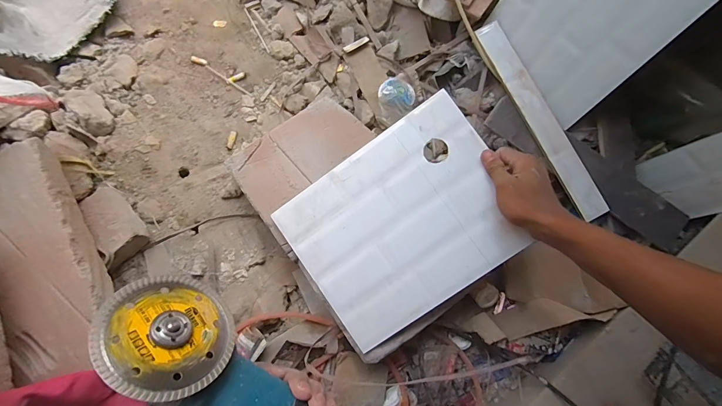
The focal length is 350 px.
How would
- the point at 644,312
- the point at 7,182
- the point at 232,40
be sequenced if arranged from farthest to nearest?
the point at 232,40 → the point at 7,182 → the point at 644,312

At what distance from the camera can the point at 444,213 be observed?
1.646 feet

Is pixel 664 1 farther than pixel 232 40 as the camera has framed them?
No

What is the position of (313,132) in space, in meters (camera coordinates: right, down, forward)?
(-0.079, -0.116, 0.574)

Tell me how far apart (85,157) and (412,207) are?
0.520 metres

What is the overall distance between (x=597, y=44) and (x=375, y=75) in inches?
14.58

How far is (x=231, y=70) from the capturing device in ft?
2.232

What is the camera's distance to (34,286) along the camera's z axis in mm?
420

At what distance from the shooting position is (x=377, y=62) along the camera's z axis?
688 millimetres

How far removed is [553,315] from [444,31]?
0.548 meters

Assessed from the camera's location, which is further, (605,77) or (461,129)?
(605,77)

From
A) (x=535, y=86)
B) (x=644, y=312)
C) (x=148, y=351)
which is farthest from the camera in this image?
(x=535, y=86)

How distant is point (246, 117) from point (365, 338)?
17.87 inches

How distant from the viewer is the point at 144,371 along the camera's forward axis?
0.821 feet

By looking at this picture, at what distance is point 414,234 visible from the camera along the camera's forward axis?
20.02 inches

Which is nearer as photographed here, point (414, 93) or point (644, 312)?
point (644, 312)

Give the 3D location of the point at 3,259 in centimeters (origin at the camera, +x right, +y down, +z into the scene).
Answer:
(-42.5, 6.7, 41.4)

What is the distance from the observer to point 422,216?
1.664ft

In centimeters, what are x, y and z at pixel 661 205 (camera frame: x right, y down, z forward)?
(53.7, 0.5, 62.4)

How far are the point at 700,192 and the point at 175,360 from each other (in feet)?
2.815

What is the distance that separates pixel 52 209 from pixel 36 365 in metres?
0.189

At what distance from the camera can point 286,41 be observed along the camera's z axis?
27.43 inches

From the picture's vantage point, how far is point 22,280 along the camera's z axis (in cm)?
41.8
